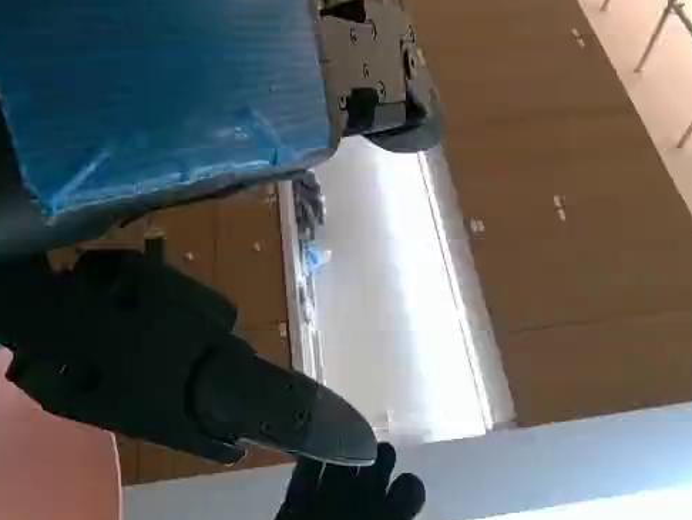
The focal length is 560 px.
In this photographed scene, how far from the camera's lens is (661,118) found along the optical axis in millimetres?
2316

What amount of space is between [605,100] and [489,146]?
486 millimetres

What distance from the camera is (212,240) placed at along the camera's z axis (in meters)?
2.075

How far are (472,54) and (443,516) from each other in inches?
74.48

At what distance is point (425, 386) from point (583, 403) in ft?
1.677

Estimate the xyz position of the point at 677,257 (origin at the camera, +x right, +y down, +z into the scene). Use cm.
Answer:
(102.0, -0.8, 170.8)

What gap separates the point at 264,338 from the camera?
1.840m

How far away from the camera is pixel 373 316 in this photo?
200.2 cm

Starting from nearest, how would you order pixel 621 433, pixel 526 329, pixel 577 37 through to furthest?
pixel 621 433 < pixel 526 329 < pixel 577 37

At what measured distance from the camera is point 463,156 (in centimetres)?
201.2

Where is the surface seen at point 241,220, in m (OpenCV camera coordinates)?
(-0.394, -0.148, 2.118)

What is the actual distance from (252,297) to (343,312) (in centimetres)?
33.5

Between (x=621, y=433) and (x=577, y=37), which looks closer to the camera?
(x=621, y=433)

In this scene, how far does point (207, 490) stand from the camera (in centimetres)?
95.7

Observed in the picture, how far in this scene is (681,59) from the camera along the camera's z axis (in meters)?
2.365

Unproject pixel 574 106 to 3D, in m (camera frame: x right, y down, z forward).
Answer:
(0.843, -0.566, 2.078)

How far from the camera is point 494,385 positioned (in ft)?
5.270

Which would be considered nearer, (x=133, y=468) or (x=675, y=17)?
(x=133, y=468)

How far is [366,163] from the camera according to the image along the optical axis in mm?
2397

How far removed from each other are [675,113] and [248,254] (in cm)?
183.7

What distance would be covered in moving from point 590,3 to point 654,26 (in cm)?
33.1

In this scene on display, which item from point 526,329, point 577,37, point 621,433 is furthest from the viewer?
point 577,37

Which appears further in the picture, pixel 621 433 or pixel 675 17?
pixel 675 17
